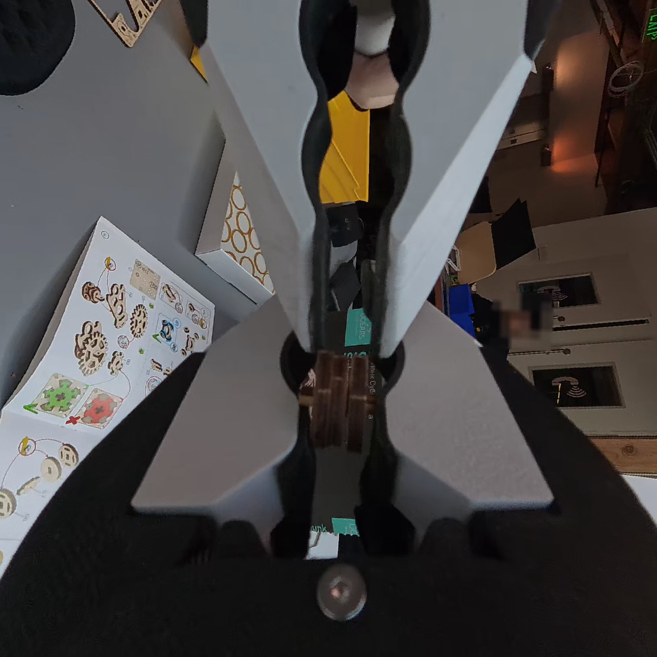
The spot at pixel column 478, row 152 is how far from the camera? 7.6 centimetres
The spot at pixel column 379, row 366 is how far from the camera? 10.4 centimetres
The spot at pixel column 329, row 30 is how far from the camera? 9.7 centimetres
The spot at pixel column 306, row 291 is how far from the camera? 8.2 centimetres
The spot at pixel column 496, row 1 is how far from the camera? 7.2 centimetres
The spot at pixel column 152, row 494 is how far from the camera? 6.8 centimetres
